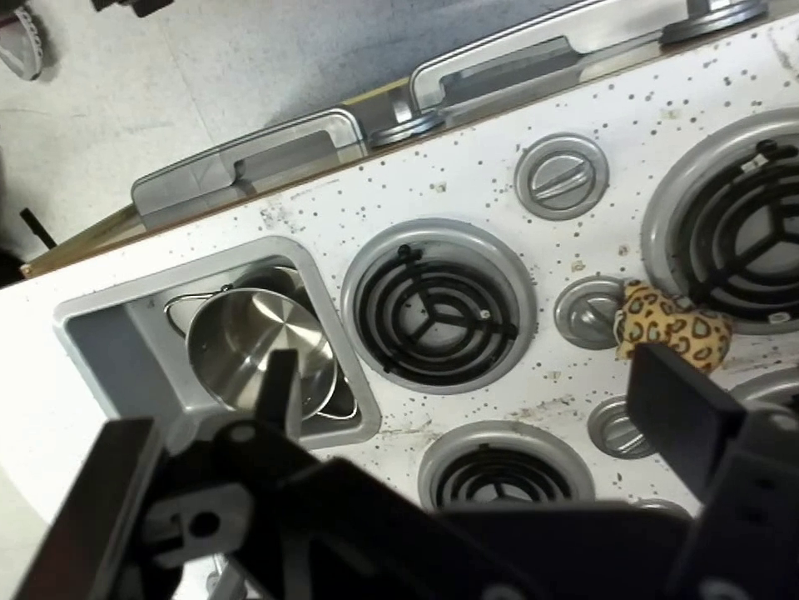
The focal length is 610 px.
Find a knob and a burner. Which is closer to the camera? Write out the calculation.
Knob: at (583, 313), depth ≈ 39.5 cm
Burner: at (777, 230), depth ≈ 34.6 cm
Depths: 34.6 < 39.5
Closer: burner
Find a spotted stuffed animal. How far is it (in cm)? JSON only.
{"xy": [674, 327], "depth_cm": 35.8}
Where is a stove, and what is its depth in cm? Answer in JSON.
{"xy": [570, 245], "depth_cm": 38.5}
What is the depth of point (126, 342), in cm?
53.7
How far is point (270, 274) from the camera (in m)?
0.447
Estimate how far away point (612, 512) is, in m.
0.094
